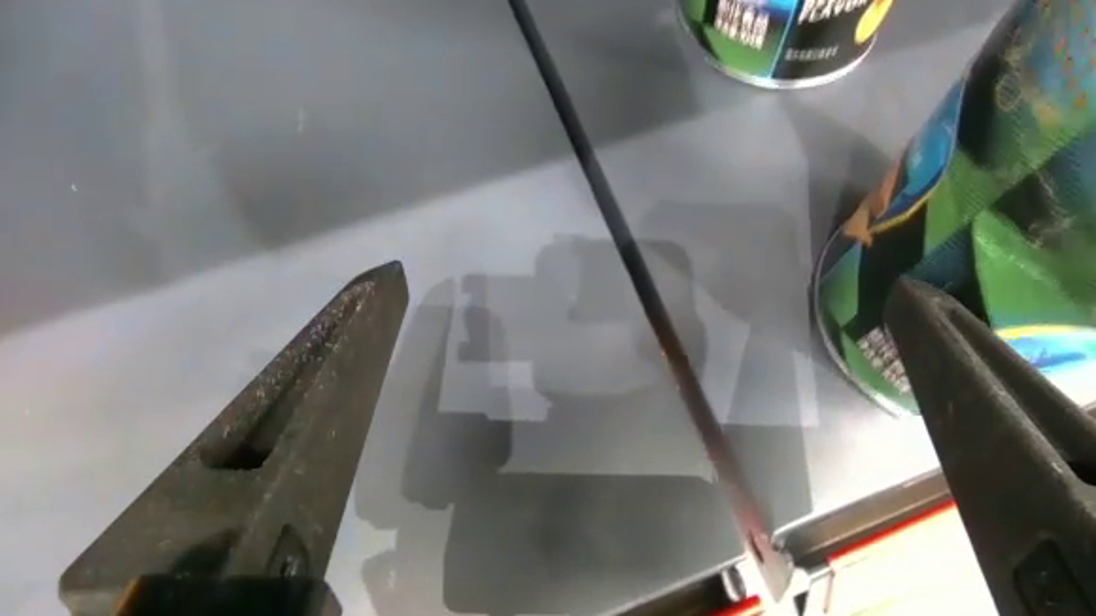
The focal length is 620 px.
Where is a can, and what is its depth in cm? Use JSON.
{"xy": [783, 31], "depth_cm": 18.2}
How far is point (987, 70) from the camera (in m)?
0.103
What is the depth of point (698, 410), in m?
0.161
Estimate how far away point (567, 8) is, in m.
0.211
